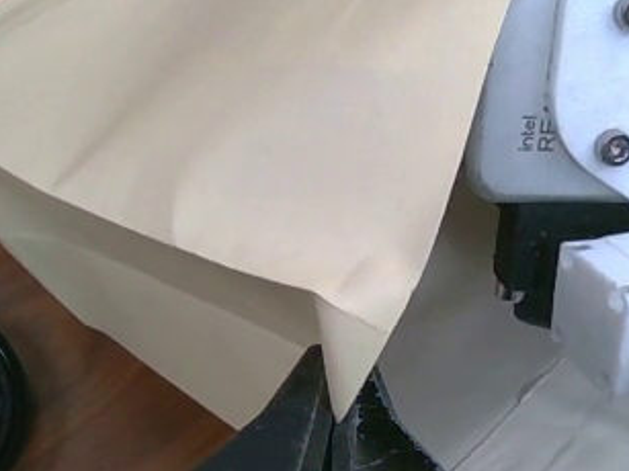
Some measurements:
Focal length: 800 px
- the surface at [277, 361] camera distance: 0.156m
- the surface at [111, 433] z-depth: 0.353m
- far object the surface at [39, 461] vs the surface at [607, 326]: the surface at [39, 461]
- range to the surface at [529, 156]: 0.115m
